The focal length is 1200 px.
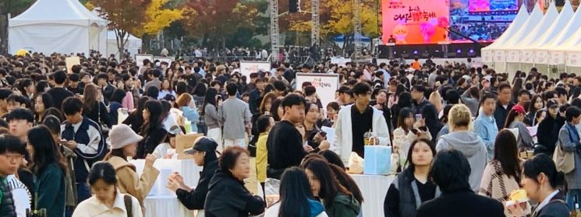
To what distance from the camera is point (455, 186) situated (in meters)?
6.55

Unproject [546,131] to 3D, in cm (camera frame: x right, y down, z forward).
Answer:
(291, 26, 1365)

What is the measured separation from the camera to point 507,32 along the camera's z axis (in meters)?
42.3

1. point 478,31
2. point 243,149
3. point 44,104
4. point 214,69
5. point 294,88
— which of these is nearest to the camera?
point 243,149

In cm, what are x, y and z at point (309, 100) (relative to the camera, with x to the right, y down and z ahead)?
(28, -11, 1708)

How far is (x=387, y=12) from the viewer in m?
54.7

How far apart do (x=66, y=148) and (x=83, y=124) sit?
84 centimetres

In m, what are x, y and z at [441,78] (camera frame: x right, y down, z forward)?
(3.08, -0.62, 24.59)

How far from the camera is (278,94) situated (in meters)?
17.4

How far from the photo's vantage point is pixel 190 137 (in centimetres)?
1269

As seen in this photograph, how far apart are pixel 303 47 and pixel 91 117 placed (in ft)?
168

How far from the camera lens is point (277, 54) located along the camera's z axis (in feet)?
183

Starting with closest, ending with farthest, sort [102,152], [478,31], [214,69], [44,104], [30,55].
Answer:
[102,152], [44,104], [214,69], [30,55], [478,31]

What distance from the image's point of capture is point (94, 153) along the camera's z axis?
36.4 feet

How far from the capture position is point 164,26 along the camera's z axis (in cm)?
6788

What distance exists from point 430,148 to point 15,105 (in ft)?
21.8

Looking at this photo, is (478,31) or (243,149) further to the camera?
(478,31)

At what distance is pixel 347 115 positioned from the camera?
12359 millimetres

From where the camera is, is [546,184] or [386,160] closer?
[546,184]

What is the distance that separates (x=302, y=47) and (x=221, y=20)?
524cm

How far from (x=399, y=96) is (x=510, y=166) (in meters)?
7.04

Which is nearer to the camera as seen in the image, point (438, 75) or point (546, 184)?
point (546, 184)

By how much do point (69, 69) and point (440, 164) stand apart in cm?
2235
